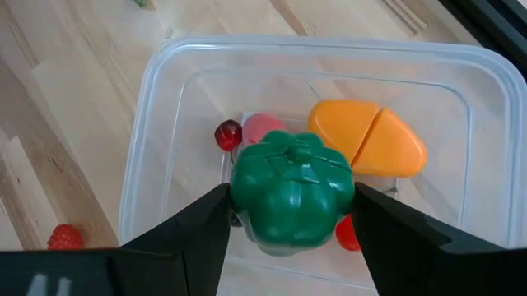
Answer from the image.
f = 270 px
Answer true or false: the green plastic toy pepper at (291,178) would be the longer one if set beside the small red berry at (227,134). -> True.
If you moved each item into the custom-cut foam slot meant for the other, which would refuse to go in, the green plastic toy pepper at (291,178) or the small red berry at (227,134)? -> The green plastic toy pepper.
